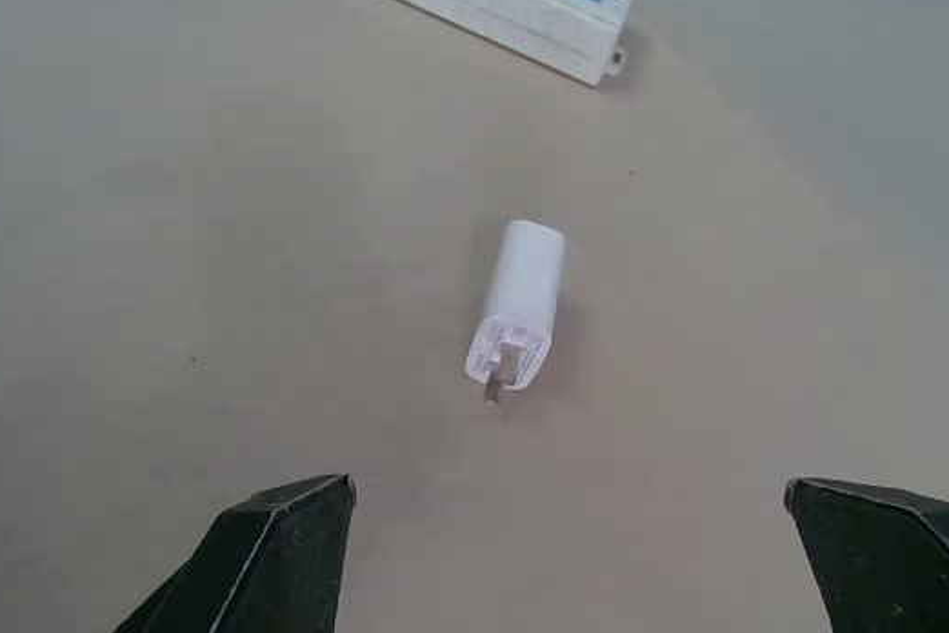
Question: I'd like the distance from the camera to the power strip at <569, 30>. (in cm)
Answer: Around 33.9 cm.

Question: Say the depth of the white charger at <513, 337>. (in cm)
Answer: Around 23.5 cm.

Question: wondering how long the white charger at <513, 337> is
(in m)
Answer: Around 0.063 m.

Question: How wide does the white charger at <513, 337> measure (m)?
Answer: Around 0.023 m.

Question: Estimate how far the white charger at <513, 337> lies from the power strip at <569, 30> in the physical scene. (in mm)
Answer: Around 191 mm.

